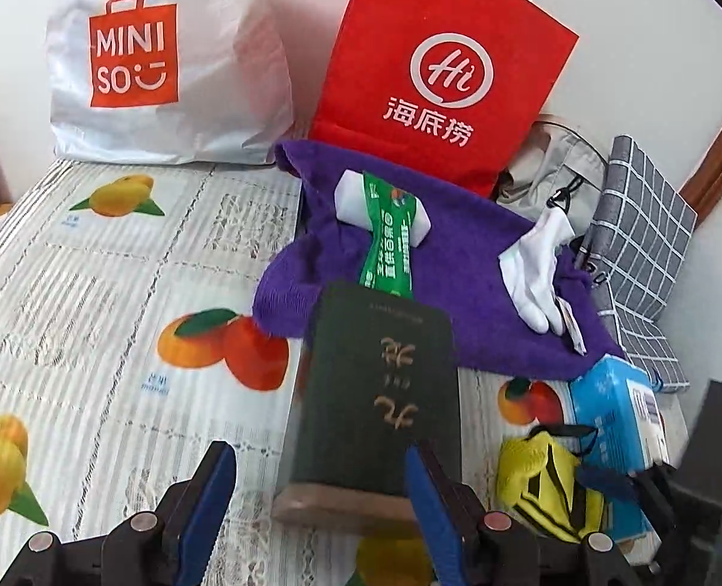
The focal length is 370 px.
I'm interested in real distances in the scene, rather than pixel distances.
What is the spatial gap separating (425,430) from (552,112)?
53.0 centimetres

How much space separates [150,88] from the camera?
0.228 metres

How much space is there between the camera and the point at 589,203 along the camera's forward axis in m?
0.418

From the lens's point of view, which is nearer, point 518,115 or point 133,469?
point 133,469

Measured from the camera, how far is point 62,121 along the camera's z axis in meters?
0.252

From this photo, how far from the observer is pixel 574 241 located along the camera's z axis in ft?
1.479

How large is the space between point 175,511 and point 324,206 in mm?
269

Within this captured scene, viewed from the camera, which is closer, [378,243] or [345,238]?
[378,243]

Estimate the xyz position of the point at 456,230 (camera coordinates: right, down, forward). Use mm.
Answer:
(105, -70, 394)

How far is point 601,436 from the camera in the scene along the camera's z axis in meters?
0.251

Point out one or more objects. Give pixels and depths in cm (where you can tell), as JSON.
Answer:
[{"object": "white sponge", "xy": [348, 200], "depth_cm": 30.7}, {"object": "red paper bag", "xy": [441, 65], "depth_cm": 31.4}, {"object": "green packet", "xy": [387, 239], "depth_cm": 29.0}, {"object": "white Miniso bag", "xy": [170, 53]}, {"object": "white glove", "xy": [537, 275], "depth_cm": 32.5}, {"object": "dark green book", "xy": [375, 395], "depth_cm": 15.9}]

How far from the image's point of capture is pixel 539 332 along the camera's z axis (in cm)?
32.9

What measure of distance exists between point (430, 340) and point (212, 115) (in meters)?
0.255

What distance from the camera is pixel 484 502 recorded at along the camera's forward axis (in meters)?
0.208

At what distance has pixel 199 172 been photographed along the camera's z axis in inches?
12.60

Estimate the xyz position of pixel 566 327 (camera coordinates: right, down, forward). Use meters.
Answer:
(0.211, 0.026, 0.336)

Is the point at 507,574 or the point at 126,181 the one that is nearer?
the point at 507,574

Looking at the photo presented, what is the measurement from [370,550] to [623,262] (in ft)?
1.504
